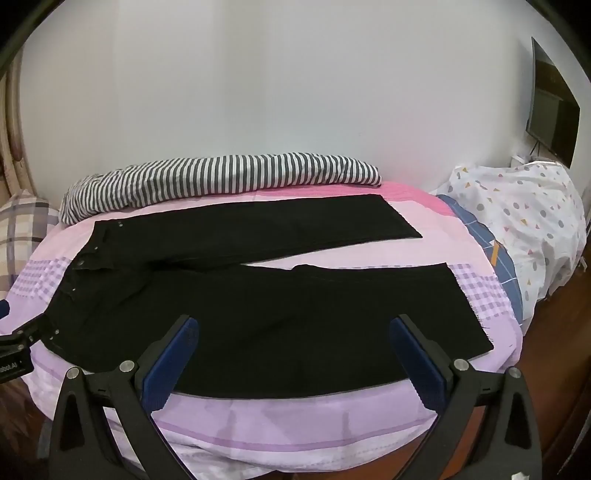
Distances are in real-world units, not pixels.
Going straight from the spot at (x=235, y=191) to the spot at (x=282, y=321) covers 0.38 m.
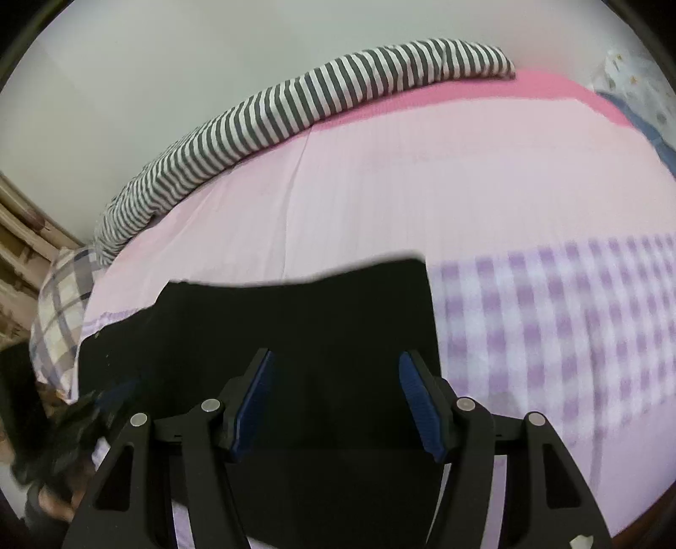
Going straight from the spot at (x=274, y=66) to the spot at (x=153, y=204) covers 0.34 m.
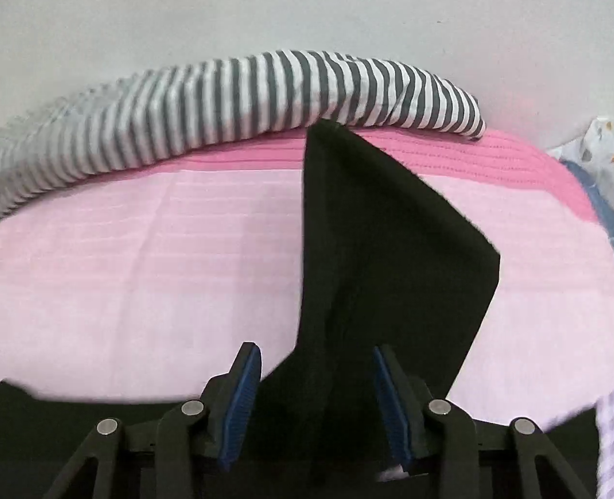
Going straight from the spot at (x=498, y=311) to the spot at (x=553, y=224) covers 0.16 m.
